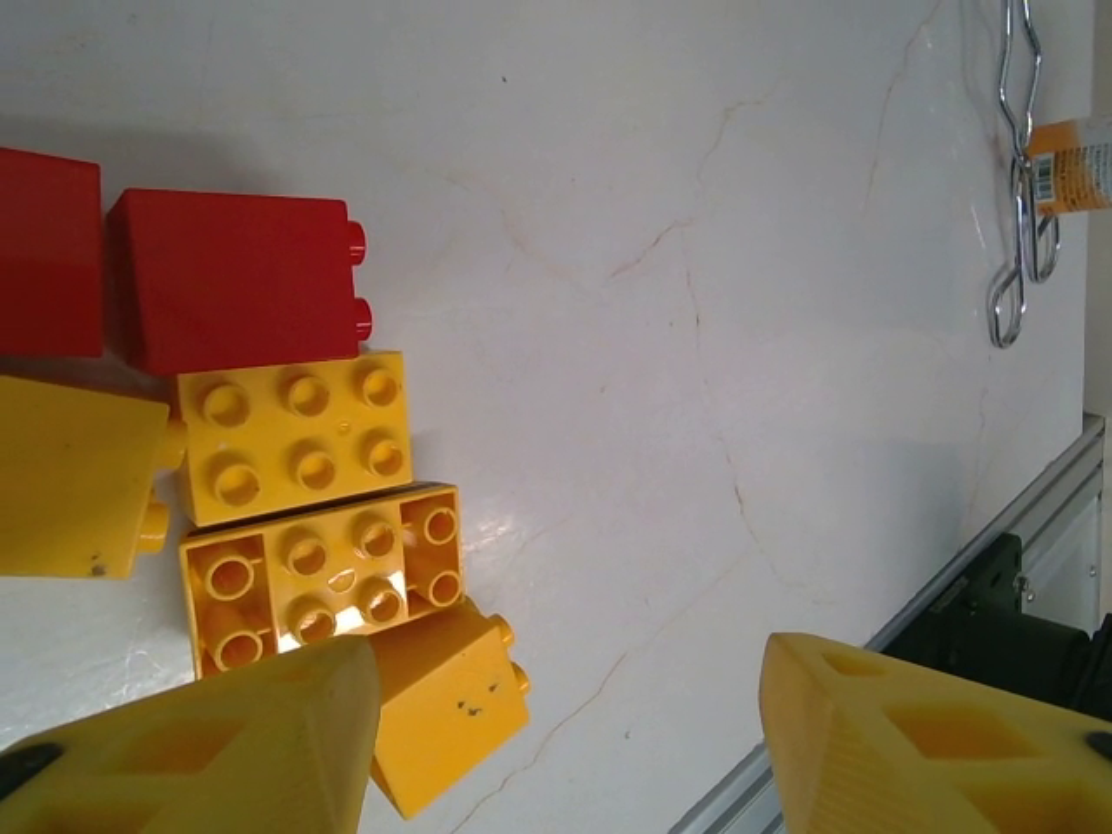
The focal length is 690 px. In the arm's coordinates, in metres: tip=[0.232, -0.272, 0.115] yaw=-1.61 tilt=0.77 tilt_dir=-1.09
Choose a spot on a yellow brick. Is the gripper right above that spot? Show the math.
Yellow brick: pixel (369, 565)
Where the gripper would land: (345, 548)
Offset right in the image ≈ 0.006 m
Offset up in the image ≈ -0.006 m
Image right, in the arm's axes = (cos(yaw), sin(yaw)) = (cos(-1.61), sin(-1.61)) = (-0.039, -0.999)
Image up, in the arm's axes = (-sin(yaw), cos(yaw)) = (0.999, -0.039)
Move = offset right × image right + offset up × image up = 0.006 × (-0.039, -0.999) + (-0.006) × (0.999, -0.039) = (-0.006, -0.006) m
Goal = tip + move = (0.232, -0.272) + (-0.006, -0.006) = (0.226, -0.278) m
Distance to move = √((-0.006)² + (-0.006)²) = 0.008 m
Lined up (within 0.02 m)? 0.008 < 0.02, so yes
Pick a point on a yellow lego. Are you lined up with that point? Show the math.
Yellow lego: pixel (82, 452)
Where the gripper would land: (345, 548)
Offset right in the image ≈ -0.048 m
Offset up in the image ≈ 0.028 m
Image right, in the arm's axes = (cos(yaw), sin(yaw)) = (cos(-1.61), sin(-1.61)) = (-0.039, -0.999)
Image up, in the arm's axes = (-sin(yaw), cos(yaw)) = (0.999, -0.039)
Move = offset right × image right + offset up × image up = -0.048 × (-0.039, -0.999) + 0.028 × (0.999, -0.039) = (0.030, 0.047) m
Goal = tip + move = (0.232, -0.272) + (0.030, 0.047) = (0.262, -0.225) m
Distance to move = √(0.030² + 0.047²) = 0.056 m
Lined up (within 0.02 m)? 0.056 ≥ 0.02, so no
